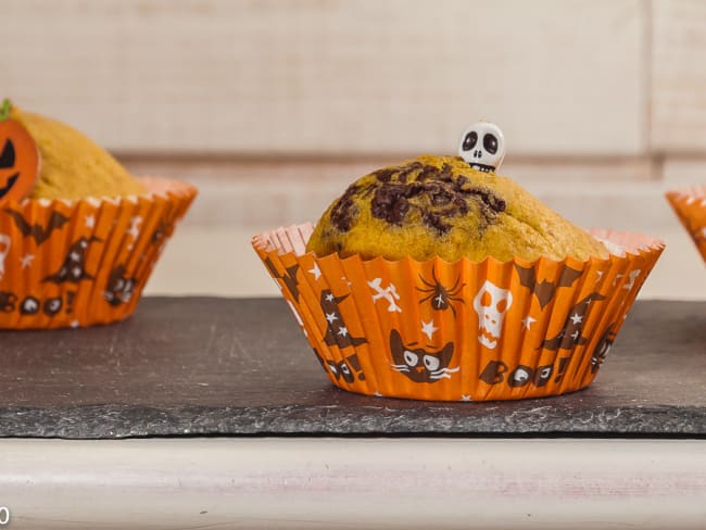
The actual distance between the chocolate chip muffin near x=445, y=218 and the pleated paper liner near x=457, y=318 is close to 19 millimeters.
